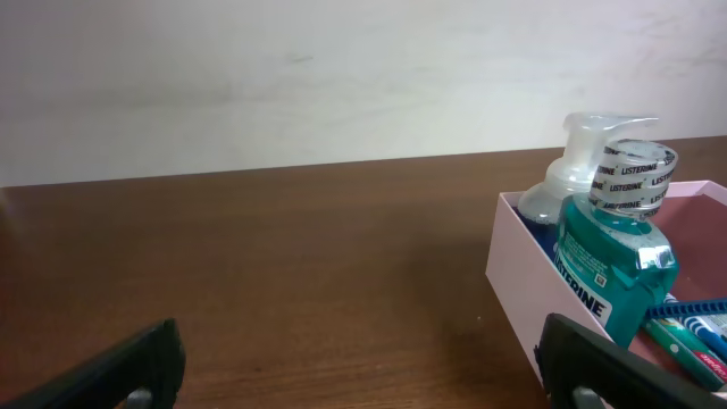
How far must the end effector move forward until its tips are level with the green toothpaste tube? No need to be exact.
0.13 metres
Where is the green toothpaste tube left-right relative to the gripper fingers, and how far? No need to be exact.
right: 0.23 metres
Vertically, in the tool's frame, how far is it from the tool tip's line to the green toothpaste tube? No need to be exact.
down: 0.14 metres
